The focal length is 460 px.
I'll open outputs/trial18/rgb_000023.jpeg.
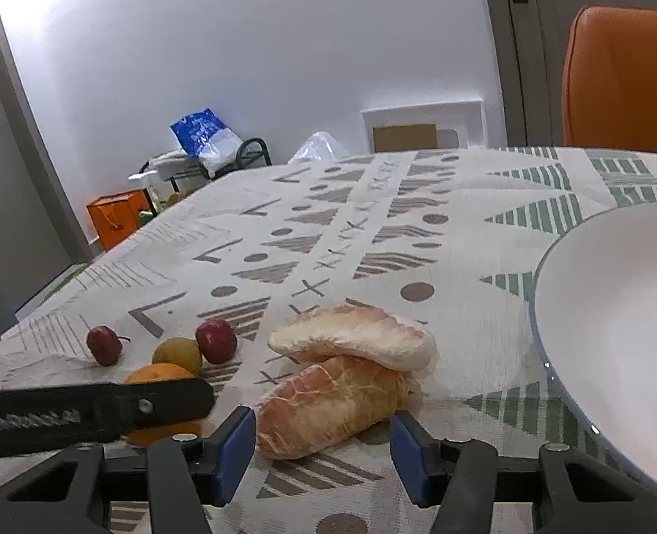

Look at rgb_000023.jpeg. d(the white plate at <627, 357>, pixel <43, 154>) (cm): 287
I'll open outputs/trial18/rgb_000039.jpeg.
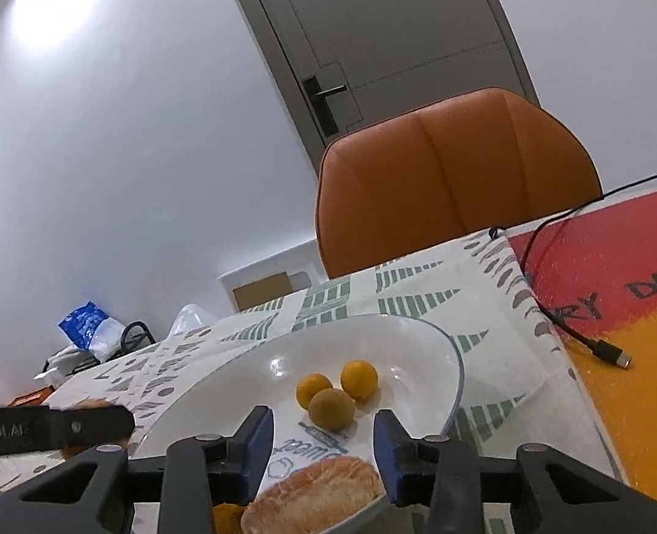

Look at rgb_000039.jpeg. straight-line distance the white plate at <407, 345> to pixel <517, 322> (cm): 7
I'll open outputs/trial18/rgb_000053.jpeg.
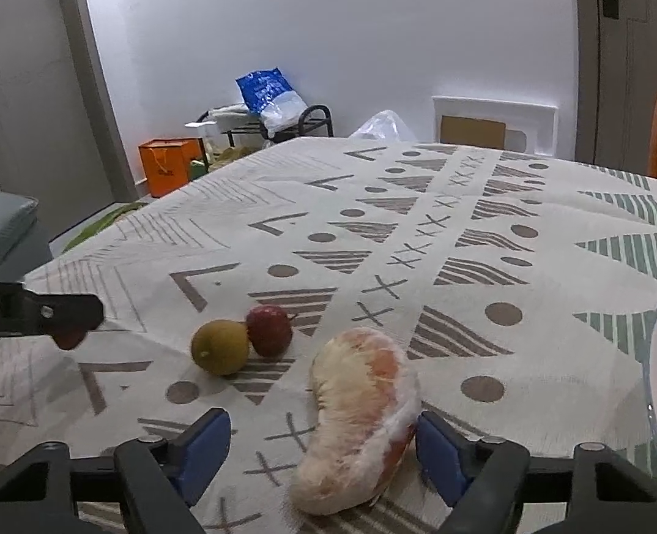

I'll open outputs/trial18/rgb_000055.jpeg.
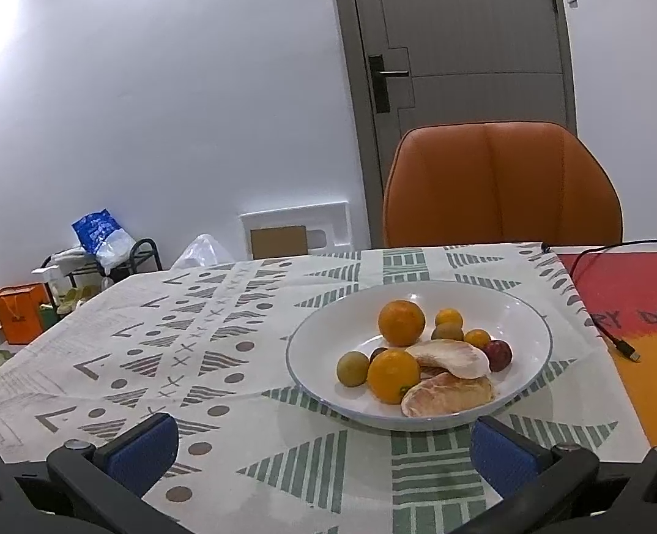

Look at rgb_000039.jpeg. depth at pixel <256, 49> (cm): 159
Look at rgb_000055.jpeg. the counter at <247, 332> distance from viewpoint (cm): 46
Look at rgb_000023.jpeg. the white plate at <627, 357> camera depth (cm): 17
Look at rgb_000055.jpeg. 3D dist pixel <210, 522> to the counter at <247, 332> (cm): 24
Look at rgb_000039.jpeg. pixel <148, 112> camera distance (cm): 171
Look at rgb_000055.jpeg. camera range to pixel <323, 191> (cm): 188
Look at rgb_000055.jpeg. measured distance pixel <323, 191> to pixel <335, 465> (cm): 166
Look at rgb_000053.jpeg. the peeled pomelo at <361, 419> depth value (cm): 15
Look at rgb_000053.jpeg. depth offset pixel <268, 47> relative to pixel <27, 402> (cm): 168
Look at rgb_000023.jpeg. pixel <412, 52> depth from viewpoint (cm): 151
